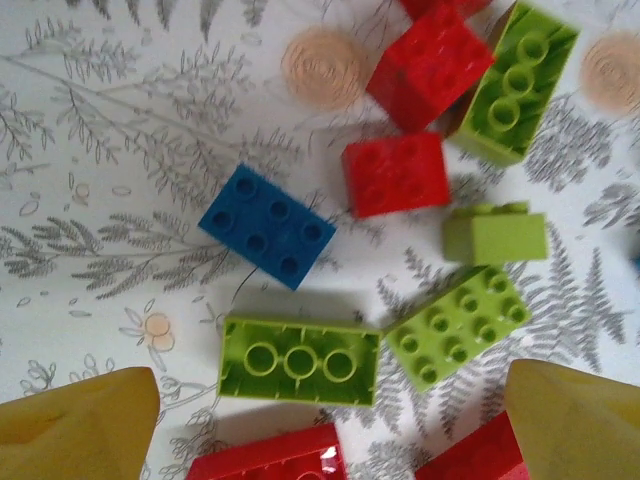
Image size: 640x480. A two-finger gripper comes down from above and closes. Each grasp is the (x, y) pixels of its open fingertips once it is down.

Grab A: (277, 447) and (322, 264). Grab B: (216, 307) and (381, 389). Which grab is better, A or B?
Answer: B

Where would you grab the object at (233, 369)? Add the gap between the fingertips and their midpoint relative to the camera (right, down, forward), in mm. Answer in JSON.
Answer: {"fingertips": [[204, 359], [391, 351]], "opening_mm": 83, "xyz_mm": [-10, 51, 172]}

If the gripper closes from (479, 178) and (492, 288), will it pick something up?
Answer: Yes

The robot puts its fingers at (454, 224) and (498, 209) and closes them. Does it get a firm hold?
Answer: No

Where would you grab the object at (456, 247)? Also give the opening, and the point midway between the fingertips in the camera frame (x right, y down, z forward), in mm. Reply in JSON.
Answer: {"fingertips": [[479, 182], [483, 284]], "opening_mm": 47, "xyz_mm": [72, -3, 178]}

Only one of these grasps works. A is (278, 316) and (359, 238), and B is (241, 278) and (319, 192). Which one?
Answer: B

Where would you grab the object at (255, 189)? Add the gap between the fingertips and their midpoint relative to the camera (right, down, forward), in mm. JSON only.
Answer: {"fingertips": [[234, 280], [304, 178]], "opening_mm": 54, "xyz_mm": [-24, -5, 171]}

